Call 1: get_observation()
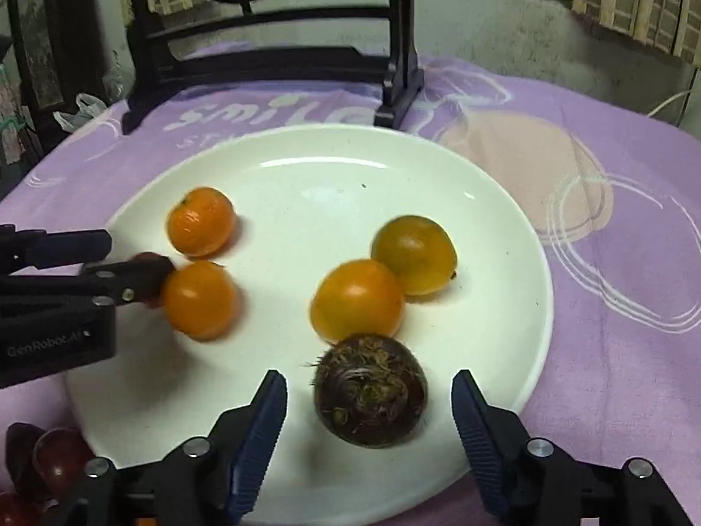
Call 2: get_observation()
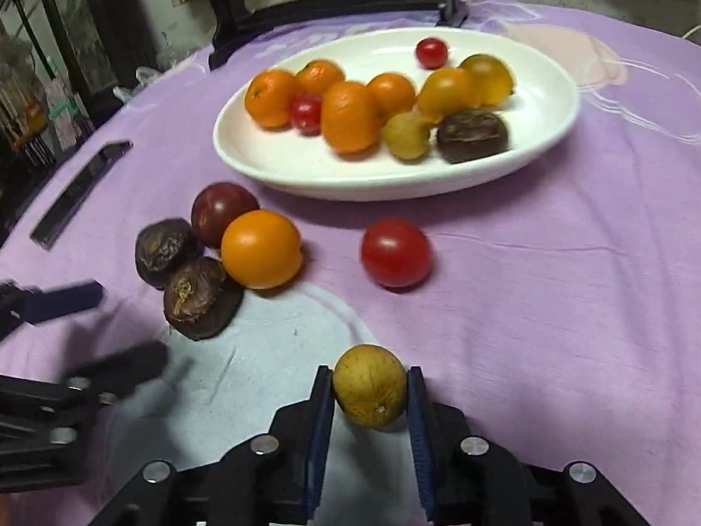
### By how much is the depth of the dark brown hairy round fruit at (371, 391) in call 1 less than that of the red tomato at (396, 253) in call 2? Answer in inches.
0.9 in.

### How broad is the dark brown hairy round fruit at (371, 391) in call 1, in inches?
1.6 in.

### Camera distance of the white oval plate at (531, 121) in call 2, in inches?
8.1 in.

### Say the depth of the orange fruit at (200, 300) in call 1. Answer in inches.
6.0 in.

